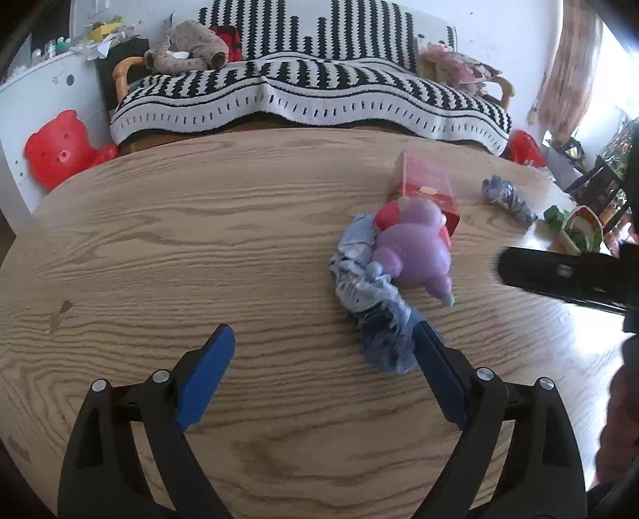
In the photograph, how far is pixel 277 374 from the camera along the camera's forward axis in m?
0.123

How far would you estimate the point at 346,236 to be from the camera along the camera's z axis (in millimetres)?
165

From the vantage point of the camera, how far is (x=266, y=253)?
0.177m

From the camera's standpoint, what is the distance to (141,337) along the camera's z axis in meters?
0.124

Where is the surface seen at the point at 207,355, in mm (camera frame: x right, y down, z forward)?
(-44, 38, 84)

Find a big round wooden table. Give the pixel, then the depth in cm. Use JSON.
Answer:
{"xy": [160, 248], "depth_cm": 17.2}

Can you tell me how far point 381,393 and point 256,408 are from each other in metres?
0.068

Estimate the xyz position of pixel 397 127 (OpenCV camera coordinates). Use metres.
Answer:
(0.275, -0.466, 0.756)

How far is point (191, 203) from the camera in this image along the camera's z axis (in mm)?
209

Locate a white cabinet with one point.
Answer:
(48, 88)

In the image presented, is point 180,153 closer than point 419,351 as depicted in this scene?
No

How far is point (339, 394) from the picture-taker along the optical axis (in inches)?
4.66

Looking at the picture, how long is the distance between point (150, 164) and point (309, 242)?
264mm

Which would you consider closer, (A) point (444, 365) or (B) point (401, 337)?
(A) point (444, 365)

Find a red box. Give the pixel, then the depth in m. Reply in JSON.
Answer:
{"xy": [425, 186], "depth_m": 0.207}

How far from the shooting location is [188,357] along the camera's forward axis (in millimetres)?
80

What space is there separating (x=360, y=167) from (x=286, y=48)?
3.669ft

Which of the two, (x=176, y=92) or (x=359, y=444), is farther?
(x=176, y=92)

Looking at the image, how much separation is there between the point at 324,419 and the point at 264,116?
0.808 meters

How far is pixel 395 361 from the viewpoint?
12.1 centimetres
